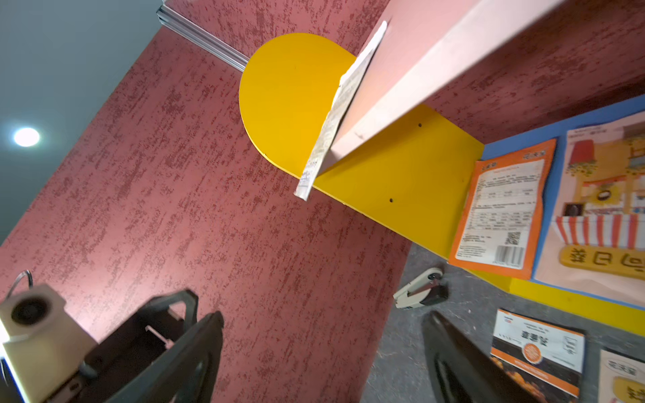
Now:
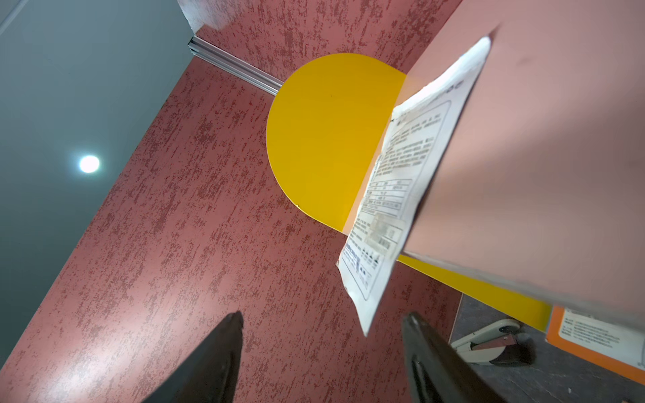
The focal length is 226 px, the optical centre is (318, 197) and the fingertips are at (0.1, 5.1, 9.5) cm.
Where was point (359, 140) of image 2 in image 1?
[317, 105]
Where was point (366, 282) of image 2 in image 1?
[309, 179]
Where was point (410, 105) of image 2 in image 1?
[351, 72]
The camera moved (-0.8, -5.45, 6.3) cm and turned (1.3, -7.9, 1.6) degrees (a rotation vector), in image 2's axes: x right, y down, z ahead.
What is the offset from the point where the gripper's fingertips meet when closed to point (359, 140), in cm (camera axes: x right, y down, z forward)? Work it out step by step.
Same point in image 1: (317, 105)
Lens distortion: small, but non-square pixels can throw off triangulation
Depth by eye: about 26.5 cm
Right of the camera: about 4.9 cm
Down from the camera: about -6.2 cm
From the fingertips = (right, down, depth) - fingertips = (4.9, -6.2, 26.5) - (0.1, 5.1, 9.5) = (4.8, -11.3, 17.0) cm
Between the fingers? no
